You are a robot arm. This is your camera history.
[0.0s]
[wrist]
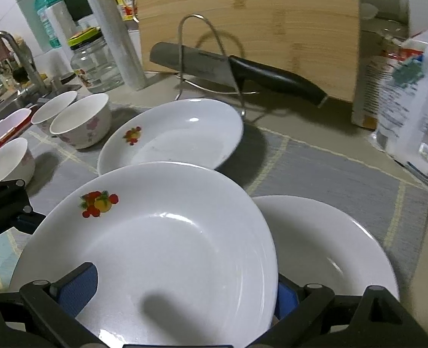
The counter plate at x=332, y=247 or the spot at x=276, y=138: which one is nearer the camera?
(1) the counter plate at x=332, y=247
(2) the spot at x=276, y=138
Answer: 1
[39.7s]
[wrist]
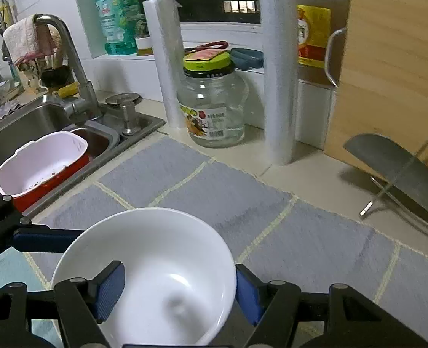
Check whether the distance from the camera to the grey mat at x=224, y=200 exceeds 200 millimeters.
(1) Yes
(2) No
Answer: 1
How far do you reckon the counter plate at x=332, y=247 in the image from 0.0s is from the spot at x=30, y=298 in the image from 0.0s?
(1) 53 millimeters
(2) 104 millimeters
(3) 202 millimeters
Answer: 3
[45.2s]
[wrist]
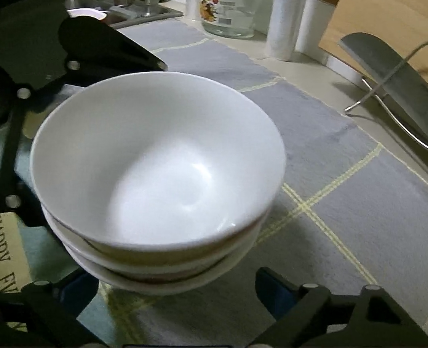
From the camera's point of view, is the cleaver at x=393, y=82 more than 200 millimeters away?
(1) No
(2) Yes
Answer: 2
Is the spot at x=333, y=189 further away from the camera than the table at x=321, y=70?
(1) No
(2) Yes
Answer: 1
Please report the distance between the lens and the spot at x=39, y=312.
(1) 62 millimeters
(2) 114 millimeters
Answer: 1
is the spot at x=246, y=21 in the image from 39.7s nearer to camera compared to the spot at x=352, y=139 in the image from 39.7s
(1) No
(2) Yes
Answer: 1
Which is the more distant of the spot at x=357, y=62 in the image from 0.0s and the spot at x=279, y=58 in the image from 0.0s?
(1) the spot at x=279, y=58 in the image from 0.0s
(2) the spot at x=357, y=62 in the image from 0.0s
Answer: 1
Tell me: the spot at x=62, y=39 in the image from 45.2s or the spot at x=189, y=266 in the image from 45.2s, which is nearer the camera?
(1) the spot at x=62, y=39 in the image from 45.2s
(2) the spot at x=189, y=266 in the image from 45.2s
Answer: 2
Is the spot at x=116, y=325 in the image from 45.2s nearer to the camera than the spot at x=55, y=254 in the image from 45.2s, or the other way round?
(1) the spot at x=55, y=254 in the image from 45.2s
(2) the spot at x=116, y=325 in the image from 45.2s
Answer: 2
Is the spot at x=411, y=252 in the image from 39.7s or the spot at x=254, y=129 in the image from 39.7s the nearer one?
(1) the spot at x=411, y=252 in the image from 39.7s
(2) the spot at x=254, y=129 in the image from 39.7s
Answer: 1
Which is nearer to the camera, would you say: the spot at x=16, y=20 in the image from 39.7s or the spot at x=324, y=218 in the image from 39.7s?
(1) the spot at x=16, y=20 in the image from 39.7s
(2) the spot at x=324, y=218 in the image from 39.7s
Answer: 2
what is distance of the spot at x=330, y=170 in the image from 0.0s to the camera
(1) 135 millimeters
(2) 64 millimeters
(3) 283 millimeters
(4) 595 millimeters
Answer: 3
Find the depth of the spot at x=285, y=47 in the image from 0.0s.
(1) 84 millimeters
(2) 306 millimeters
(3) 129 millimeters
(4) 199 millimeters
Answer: 2
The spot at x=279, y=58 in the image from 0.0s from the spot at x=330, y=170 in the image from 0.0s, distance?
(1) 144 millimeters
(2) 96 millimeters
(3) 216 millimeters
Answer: 1
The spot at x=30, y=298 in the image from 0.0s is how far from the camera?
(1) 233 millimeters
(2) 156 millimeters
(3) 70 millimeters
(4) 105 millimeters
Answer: 3
